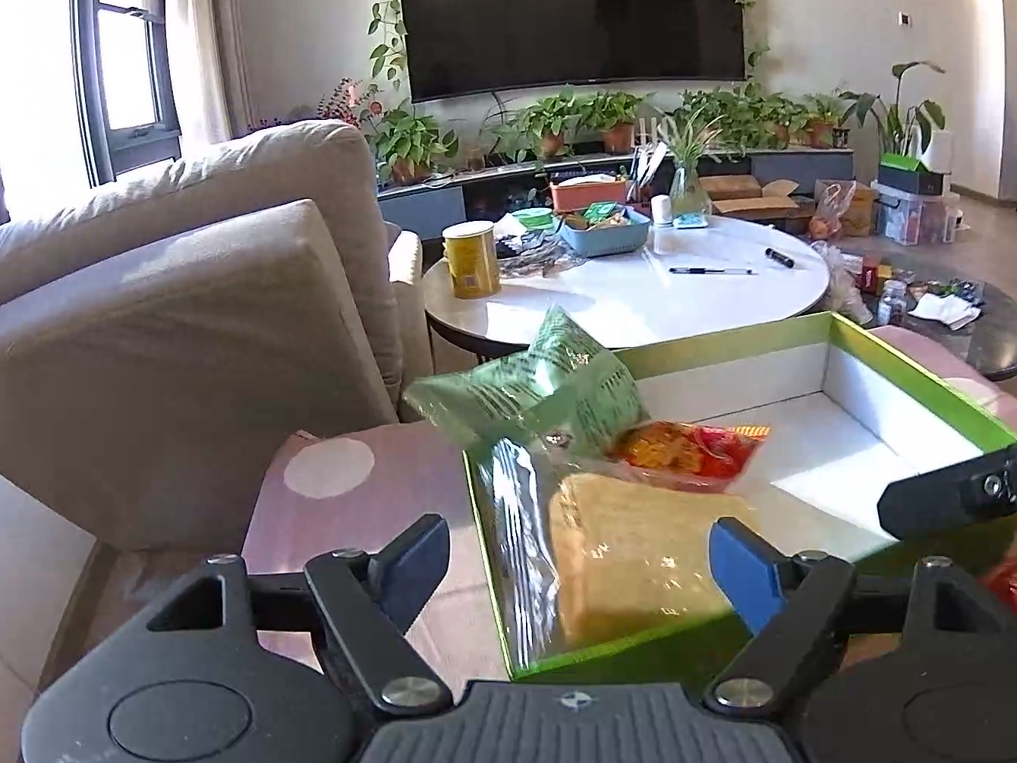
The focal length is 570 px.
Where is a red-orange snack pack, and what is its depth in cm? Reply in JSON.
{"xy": [683, 452], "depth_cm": 28.9}
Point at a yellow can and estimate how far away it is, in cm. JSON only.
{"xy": [470, 258], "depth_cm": 91.9}
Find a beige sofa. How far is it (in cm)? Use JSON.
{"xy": [167, 311], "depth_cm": 37.0}
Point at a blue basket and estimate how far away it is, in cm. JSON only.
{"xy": [603, 238], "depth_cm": 105.4}
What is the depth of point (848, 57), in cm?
250.0
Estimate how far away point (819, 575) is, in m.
0.09
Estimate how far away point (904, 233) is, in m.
2.38
